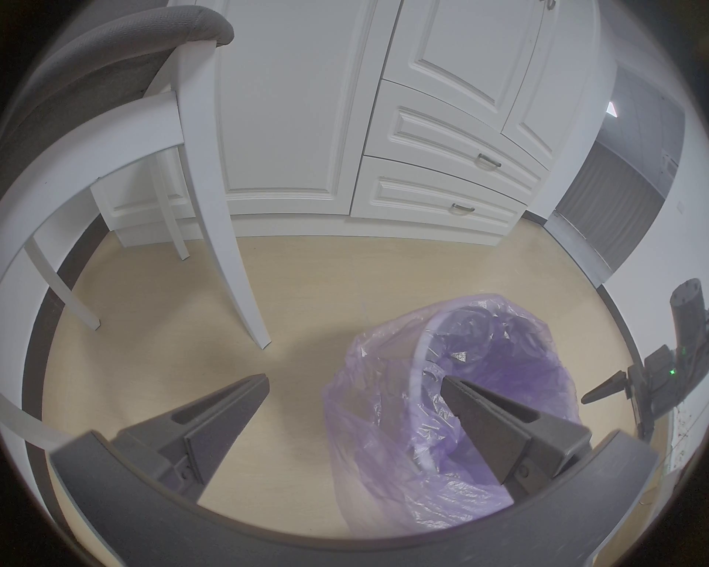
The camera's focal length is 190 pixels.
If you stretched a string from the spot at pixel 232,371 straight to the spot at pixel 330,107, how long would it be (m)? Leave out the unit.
0.562
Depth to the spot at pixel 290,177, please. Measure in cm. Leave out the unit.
42.2
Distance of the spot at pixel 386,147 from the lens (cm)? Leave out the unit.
40.2
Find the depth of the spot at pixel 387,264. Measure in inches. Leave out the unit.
22.5
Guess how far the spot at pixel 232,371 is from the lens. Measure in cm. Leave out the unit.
29.9
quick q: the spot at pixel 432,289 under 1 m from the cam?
yes
